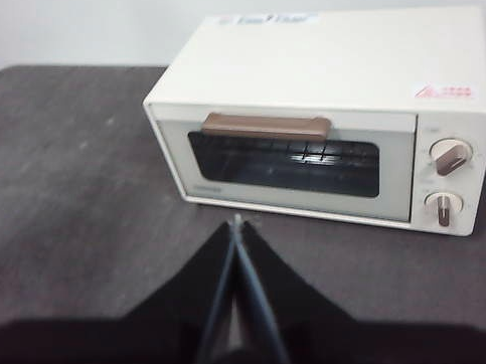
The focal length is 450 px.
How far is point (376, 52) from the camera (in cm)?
49.7
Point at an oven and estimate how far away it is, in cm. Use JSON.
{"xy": [330, 111], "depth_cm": 44.8}
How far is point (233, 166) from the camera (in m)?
0.552
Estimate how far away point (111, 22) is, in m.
0.948
